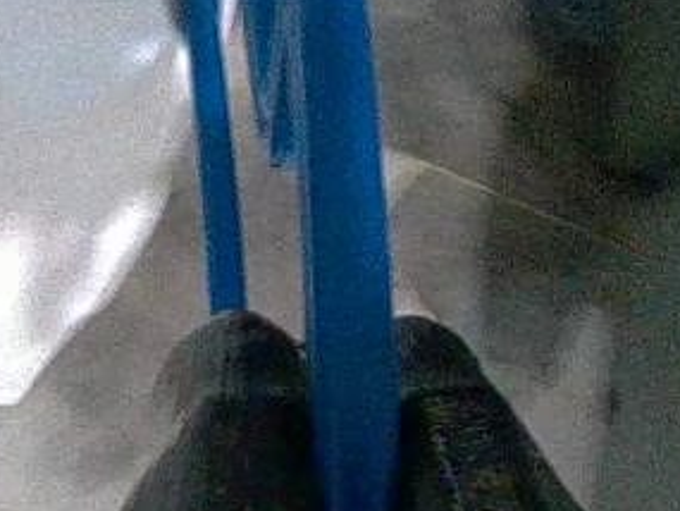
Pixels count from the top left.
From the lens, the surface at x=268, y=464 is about 68 mm away.
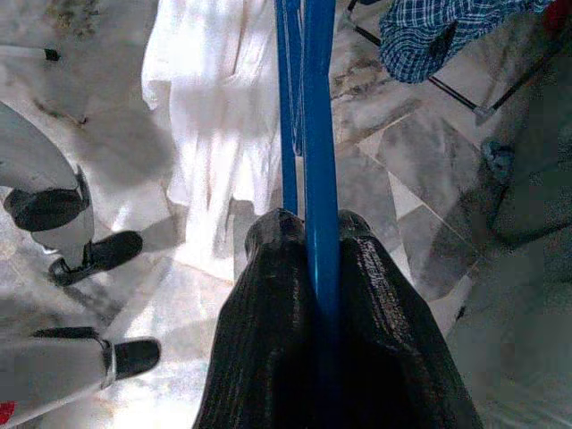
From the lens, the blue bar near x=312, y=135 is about 74 mm away.
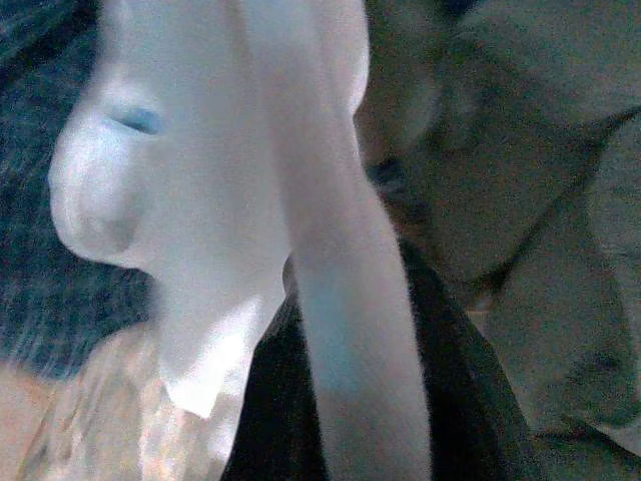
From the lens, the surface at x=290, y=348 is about 64 mm away.
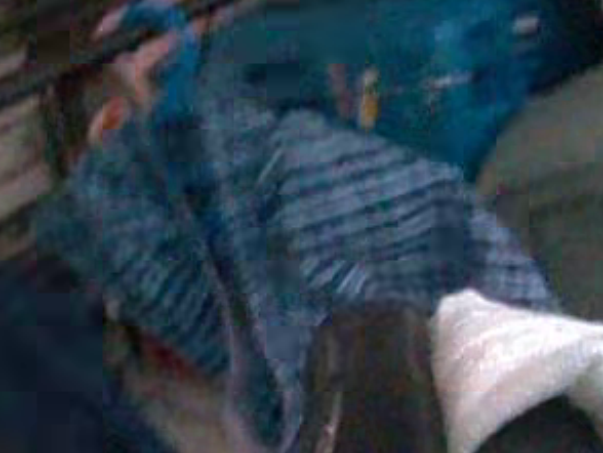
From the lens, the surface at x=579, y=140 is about 815 mm away.
